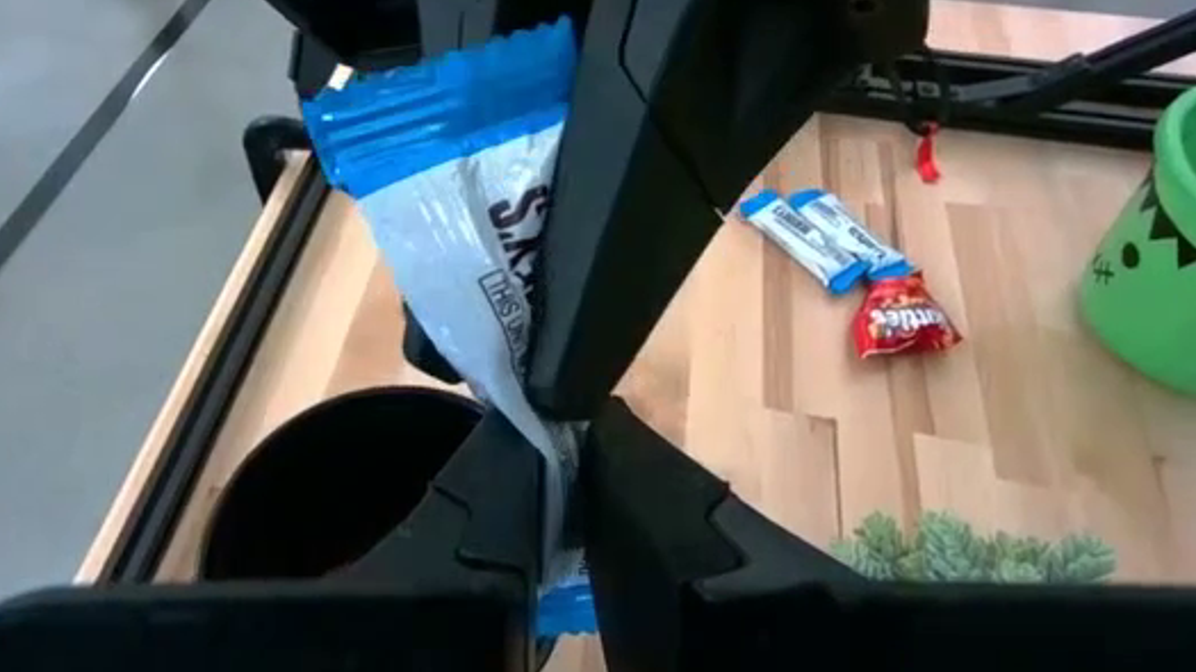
Distance of the green bucket from the lens?
Answer:
About 400 millimeters
Width across the red sweet, please.
Answer:
About 55 millimeters
Calculate the distance from the green bucket at column 1149, row 258 to the red sweet at column 900, row 310.
Answer:
About 124 millimeters
